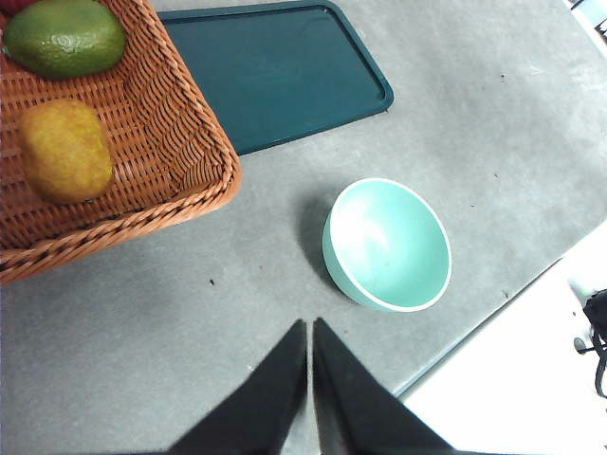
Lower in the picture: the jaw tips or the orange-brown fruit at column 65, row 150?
the jaw tips

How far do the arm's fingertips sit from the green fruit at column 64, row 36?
30.6 centimetres

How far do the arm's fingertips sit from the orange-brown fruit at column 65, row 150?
23.5 centimetres

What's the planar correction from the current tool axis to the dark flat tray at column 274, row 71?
left: 3.9 centimetres, up: 6.7 centimetres

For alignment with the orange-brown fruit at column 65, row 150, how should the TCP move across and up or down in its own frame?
left: 15.8 centimetres, up: 2.1 centimetres

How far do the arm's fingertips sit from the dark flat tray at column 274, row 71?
38.9 centimetres

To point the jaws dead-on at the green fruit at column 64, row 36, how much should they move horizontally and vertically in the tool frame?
left: 17.7 centimetres, up: 9.1 centimetres

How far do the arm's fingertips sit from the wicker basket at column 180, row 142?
26.1 centimetres

